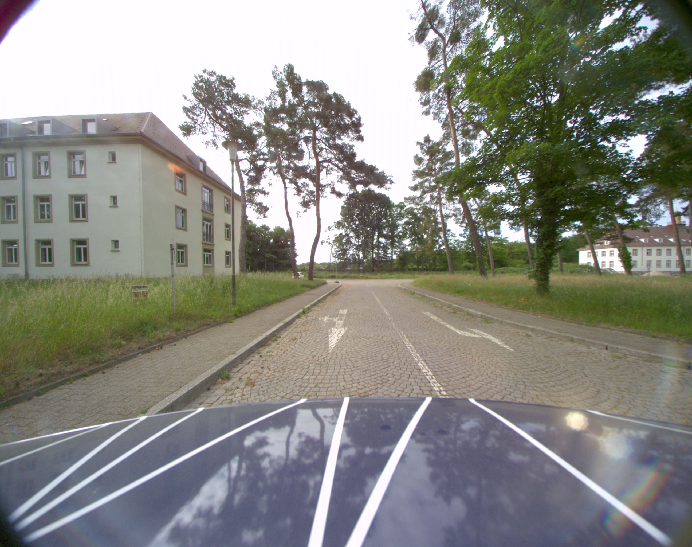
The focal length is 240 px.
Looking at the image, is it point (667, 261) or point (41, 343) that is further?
point (667, 261)

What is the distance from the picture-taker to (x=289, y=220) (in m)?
30.9

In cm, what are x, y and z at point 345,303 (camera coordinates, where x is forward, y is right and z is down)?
(1239, -8, 138)

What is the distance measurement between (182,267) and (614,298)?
28.9 metres

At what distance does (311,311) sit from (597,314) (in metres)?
8.91

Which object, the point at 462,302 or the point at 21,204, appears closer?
the point at 462,302

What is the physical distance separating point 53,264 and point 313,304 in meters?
23.7

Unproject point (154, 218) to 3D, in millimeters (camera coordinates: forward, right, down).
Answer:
(20210, -16065, -4754)

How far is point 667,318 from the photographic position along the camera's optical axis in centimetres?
594

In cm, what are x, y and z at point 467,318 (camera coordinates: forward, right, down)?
(873, 431, 153)

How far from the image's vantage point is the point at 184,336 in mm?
5407

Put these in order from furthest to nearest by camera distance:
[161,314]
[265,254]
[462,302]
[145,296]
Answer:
[265,254] → [462,302] → [145,296] → [161,314]

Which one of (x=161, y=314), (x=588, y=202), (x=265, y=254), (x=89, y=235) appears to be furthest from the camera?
(x=265, y=254)

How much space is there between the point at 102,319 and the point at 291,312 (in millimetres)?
5290

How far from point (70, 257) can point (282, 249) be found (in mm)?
57567

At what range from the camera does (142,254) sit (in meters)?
19.2

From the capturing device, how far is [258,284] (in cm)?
1173

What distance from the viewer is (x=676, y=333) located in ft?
17.4

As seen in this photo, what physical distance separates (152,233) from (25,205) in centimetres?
995

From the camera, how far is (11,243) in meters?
20.1

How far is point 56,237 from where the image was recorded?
19.5 meters

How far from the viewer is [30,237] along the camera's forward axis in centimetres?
1963

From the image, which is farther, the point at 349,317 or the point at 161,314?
the point at 349,317
